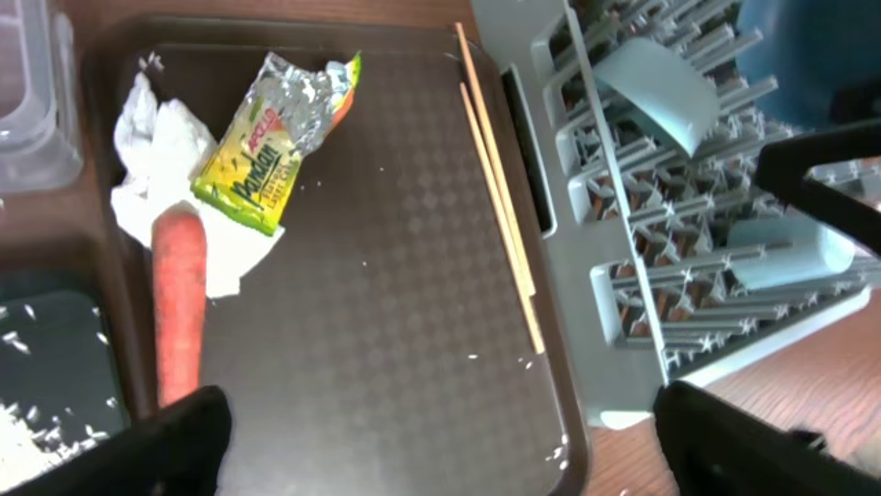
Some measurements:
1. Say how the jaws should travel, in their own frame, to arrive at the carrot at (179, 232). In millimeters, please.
150 millimeters left / 31 millimeters down / 161 millimeters forward
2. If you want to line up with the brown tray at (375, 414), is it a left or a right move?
left
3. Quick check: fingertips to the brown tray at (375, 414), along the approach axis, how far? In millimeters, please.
157 millimeters
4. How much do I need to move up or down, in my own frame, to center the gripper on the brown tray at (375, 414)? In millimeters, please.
167 millimeters down
